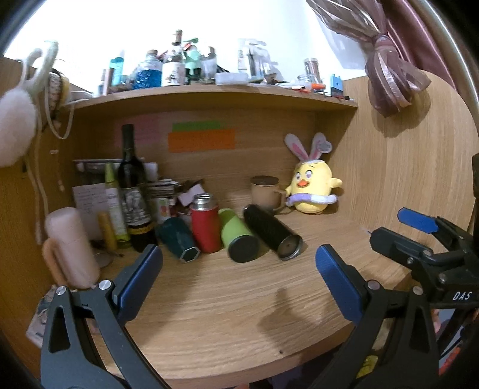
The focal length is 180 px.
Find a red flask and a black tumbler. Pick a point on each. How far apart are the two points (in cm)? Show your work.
Red flask: at (205, 219), depth ≈ 37.3 cm
Black tumbler: at (283, 241), depth ≈ 35.0 cm
Offset in the image plane ≈ 16.3 cm
Depth offset = 37.3 - 35.0 = 2.3 cm
Distance = √(offset in the image plane² + depth offset²) = √(16.3² + 2.3²) = 16.5 cm
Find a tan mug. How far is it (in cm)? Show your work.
Location: (266, 195)
Opposite edges: (251, 194), (285, 194)
Span in pixels = 285 - 251 = 34 px
Physical span ≈ 10.7 cm
Depth = focal length × physical span / span in pixels = 180 × 10.7 / 34 = 56.6 cm
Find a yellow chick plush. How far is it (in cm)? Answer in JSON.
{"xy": [308, 193], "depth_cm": 52.7}
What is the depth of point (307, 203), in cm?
54.1
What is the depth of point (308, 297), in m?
0.256
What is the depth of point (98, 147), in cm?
45.0
